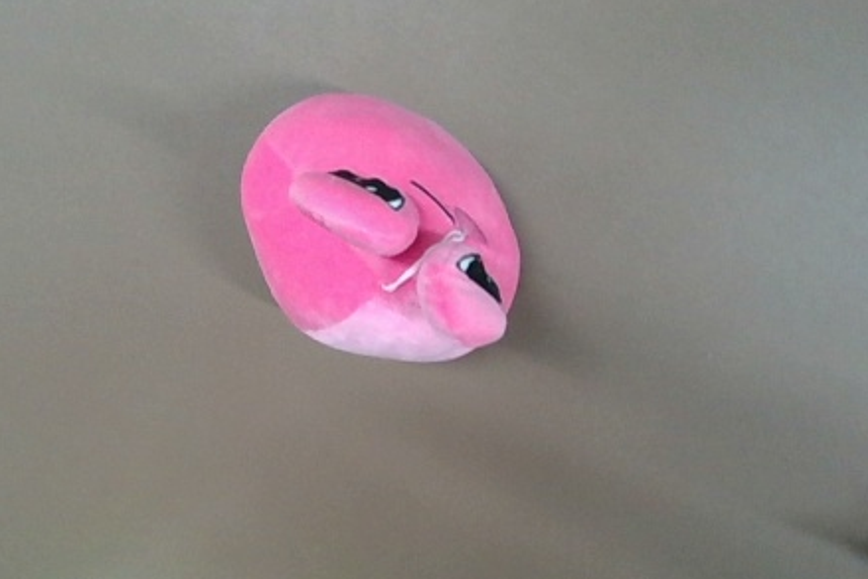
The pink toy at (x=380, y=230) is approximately 147 mm in width.
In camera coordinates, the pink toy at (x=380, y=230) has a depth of 354 mm.
